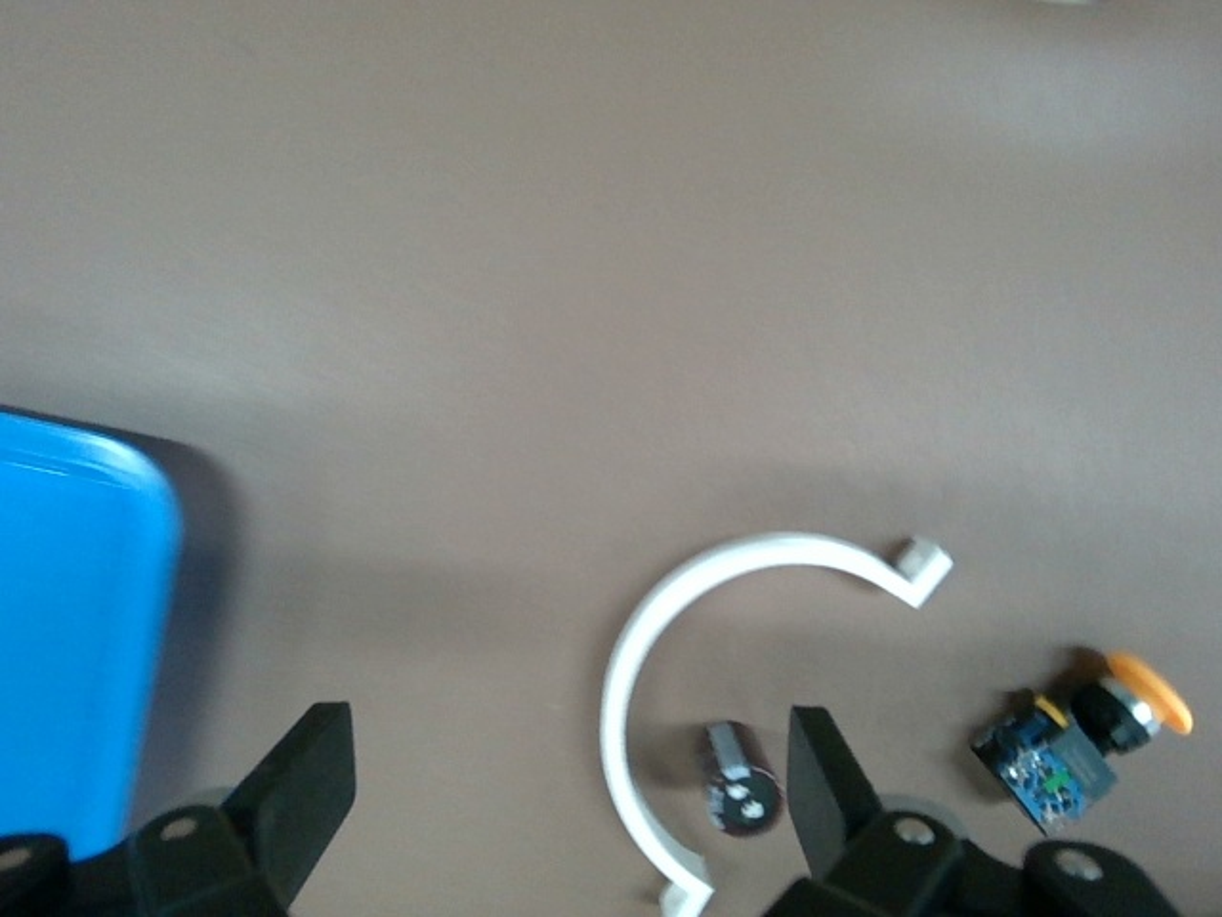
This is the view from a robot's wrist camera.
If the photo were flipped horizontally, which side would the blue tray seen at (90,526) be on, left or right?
right
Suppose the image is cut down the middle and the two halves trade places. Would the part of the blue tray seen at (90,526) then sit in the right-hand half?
yes
